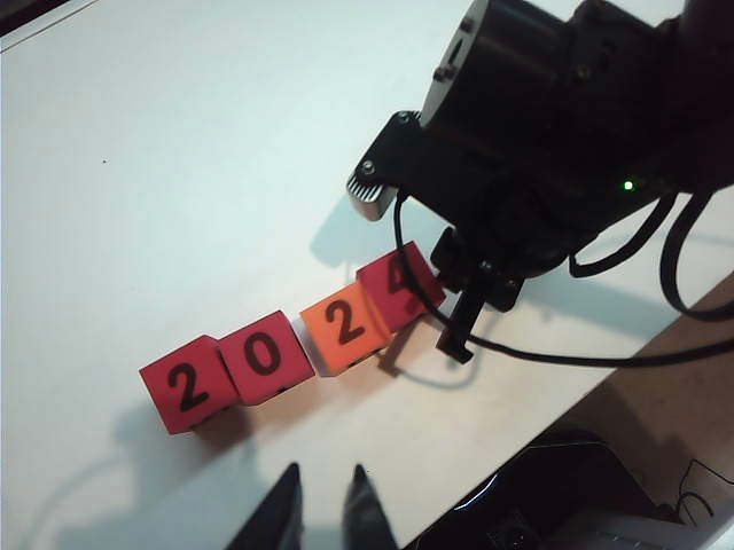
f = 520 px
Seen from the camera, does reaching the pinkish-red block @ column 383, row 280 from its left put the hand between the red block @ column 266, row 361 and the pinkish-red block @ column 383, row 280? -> yes
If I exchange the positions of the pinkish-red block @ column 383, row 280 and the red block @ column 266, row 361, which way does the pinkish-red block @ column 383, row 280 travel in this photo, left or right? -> left
